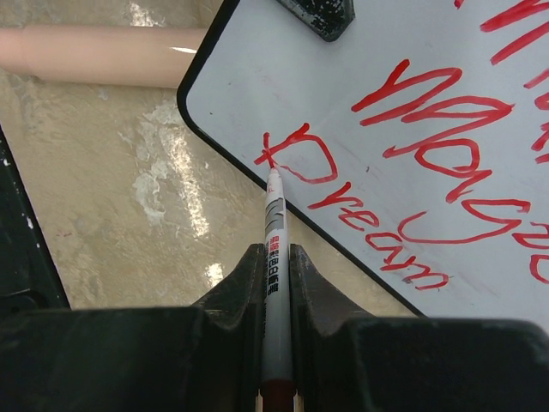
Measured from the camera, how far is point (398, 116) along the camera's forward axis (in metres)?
0.143

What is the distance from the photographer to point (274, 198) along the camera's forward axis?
164 millimetres

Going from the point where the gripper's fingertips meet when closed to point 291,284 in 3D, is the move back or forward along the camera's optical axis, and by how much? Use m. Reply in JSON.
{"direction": "back", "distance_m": 0.037}

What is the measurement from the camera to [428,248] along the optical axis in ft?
0.628

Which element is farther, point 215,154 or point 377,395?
point 215,154

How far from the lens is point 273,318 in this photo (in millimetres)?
103

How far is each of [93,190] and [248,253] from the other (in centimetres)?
15.6

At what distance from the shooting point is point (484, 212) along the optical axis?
0.532 feet

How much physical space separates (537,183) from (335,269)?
135mm

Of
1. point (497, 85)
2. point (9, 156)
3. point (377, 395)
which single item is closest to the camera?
point (377, 395)

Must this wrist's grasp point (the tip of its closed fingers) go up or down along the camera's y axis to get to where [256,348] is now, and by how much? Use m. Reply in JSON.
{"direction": "down", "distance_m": 0.018}

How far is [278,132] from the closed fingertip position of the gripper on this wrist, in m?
0.061

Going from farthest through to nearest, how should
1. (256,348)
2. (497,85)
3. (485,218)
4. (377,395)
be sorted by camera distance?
(485,218), (497,85), (256,348), (377,395)

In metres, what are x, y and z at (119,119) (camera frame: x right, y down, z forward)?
(-0.107, -0.061, 0.222)

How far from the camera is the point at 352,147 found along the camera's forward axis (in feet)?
0.529

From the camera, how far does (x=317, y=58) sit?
0.138 m

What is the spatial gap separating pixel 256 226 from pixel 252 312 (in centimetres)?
15.9

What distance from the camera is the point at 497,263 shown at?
18.2 centimetres

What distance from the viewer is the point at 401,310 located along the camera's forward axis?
252mm

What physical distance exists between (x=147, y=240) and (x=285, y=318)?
0.537 feet

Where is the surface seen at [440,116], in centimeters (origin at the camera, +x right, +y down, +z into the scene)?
(6.5, -3.9, 13.7)

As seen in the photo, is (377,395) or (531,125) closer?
(377,395)

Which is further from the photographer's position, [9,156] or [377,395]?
[9,156]

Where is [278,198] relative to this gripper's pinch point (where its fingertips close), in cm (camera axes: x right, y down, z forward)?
(0.0, -2.4, 1.4)

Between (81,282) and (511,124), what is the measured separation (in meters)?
0.271

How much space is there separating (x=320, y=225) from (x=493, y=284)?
0.106 m

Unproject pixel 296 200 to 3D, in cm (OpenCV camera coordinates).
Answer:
(0.9, -0.6, 20.0)
